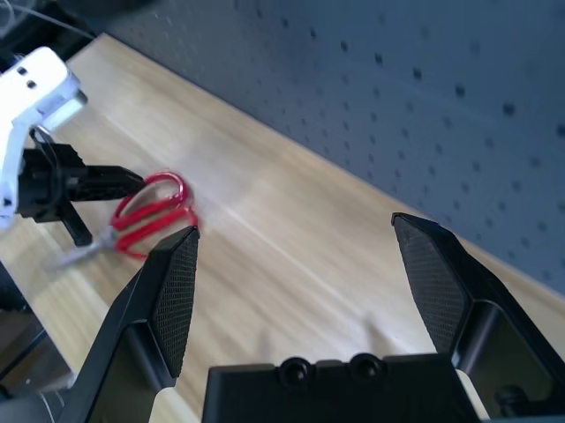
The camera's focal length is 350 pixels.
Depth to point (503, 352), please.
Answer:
75 mm
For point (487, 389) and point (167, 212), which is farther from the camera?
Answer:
point (167, 212)
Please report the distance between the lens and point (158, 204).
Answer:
367 mm
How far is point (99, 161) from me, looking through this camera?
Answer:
418 mm
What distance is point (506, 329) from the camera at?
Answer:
73 mm
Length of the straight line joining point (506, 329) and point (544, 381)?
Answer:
12 mm
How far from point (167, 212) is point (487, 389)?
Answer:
335 mm
